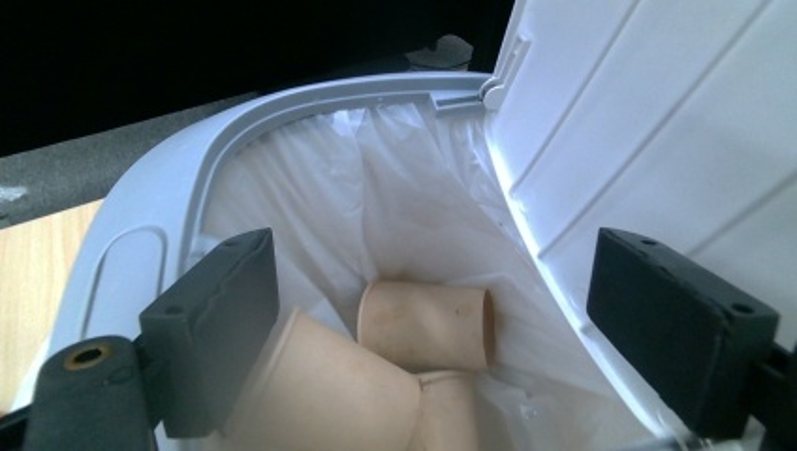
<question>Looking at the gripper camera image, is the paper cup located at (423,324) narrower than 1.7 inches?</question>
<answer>no</answer>
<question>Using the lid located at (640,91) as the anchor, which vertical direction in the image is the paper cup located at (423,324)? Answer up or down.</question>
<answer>down</answer>
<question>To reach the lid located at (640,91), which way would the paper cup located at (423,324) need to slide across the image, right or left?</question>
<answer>right</answer>
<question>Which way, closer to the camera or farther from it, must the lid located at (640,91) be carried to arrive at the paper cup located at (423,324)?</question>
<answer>farther</answer>
